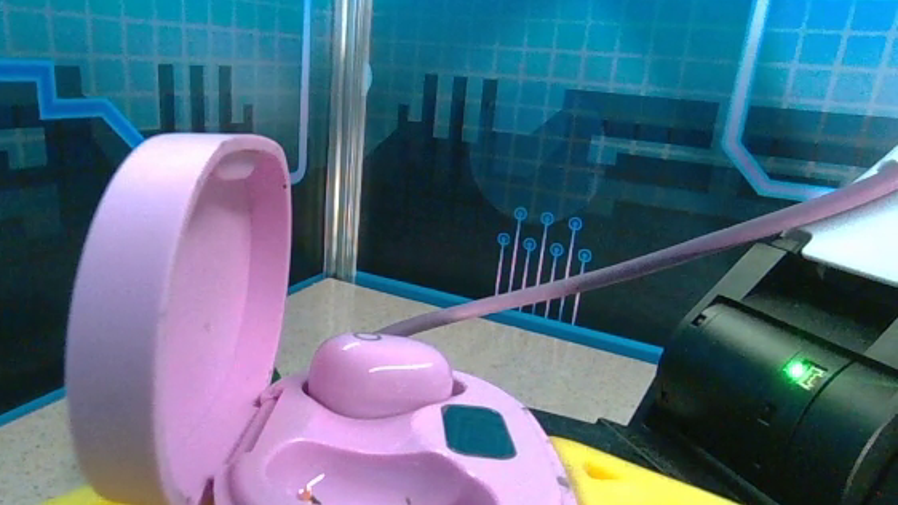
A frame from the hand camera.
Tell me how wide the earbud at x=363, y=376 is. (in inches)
0.5 in.
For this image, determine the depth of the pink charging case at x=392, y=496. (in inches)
2.7 in.
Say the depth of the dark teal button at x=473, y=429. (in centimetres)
7.7 cm.
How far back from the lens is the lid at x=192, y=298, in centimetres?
7.2 cm.
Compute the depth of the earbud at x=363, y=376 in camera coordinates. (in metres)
0.082 m.
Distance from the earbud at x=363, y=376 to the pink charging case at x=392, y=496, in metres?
0.017 m.
